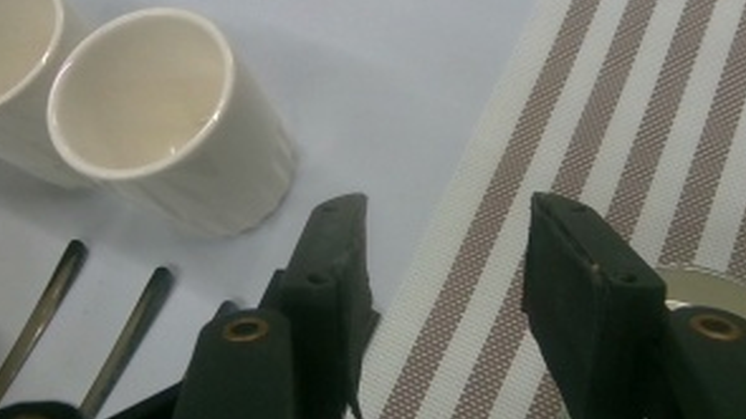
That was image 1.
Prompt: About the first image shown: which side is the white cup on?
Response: left

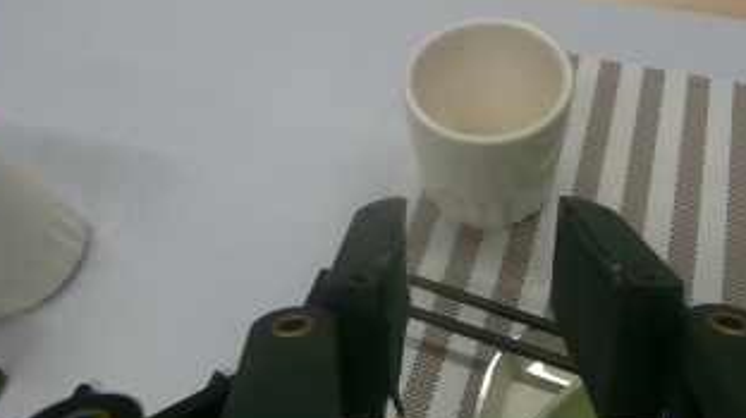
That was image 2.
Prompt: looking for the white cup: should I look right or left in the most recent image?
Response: right

